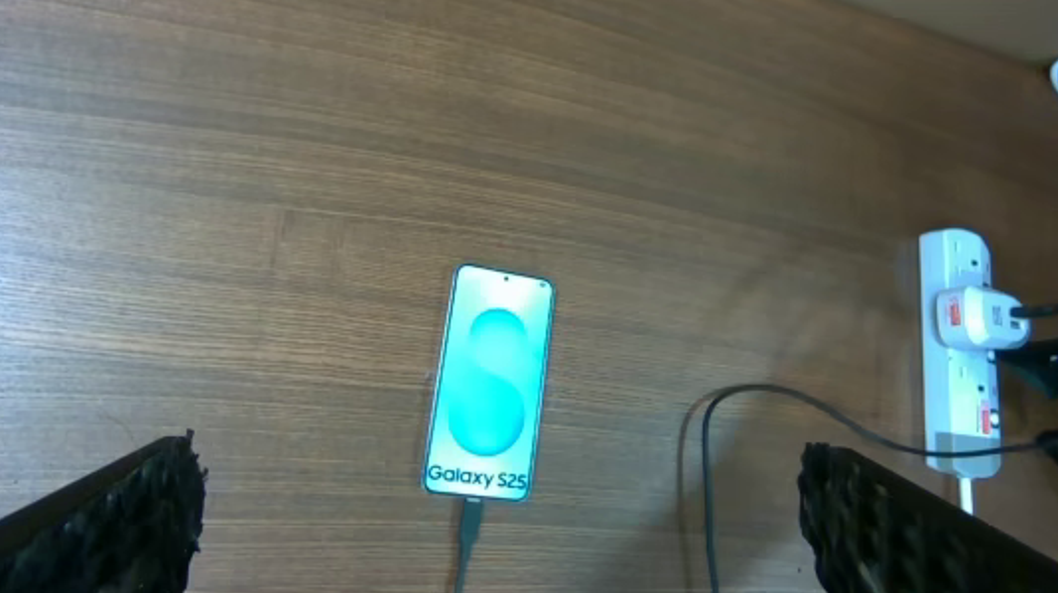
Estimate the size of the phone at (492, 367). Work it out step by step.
Physical size ≈ 14.4 cm
Endpoints: (474, 494), (506, 272)
Size in pixels = √((506 - 474)² + (494 - 272)²) = 224 px
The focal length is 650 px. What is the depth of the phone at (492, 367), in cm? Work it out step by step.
Depth = focal length · physical size / size in pixels = 650 · 14.4 / 224 = 41.8 cm
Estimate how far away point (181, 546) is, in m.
0.092
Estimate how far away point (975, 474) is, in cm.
51.9
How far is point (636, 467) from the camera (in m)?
0.450
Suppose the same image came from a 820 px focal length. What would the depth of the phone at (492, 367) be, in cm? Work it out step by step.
Depth = focal length · physical size / size in pixels = 820 · 14.4 / 224 = 52.7 cm
